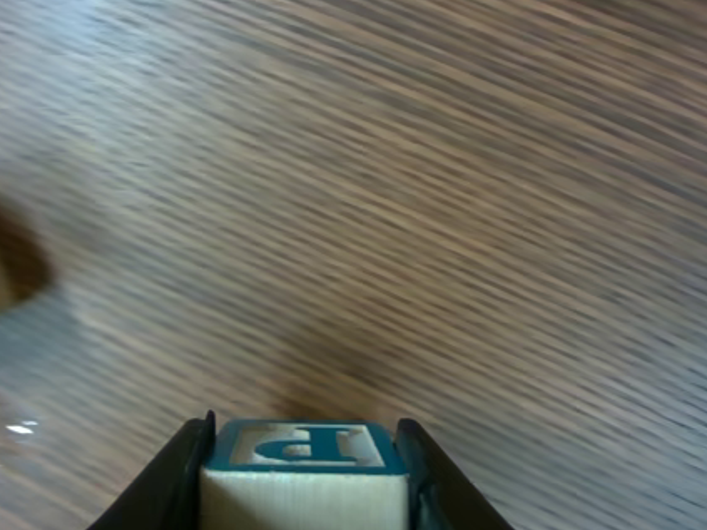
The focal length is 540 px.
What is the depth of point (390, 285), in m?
0.103
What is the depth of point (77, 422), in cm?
11.9
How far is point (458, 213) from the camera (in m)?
0.099
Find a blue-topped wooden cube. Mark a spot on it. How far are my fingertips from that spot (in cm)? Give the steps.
Where the fingertips would meet: at (302, 447), depth ≈ 9.5 cm
Blue-topped wooden cube: at (303, 477), depth ≈ 7.2 cm
Ahead = object depth - fingertip depth = 7.2 - 9.5 = -2.3 cm
Right of the fingertips ≈ 0.0 cm
Down from the fingertips ≈ -0.5 cm
Distance = √(ahead² + right² + down²) = √((-2.3)² + 0.0² + (-0.5)²) = 2.4 cm
